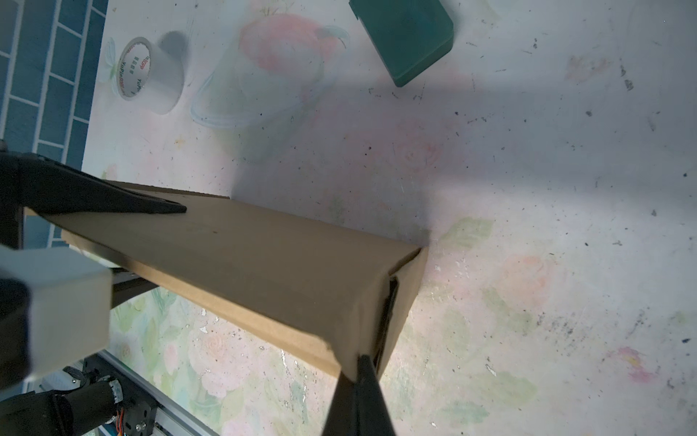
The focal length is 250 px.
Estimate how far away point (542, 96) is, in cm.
22.8
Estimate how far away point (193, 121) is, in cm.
39.3
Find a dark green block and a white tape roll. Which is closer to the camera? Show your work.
Dark green block: pixel (407, 26), depth ≈ 25.0 cm
White tape roll: pixel (151, 73), depth ≈ 36.5 cm
Depths: 25.0 < 36.5
Answer: dark green block
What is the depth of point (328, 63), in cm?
30.9
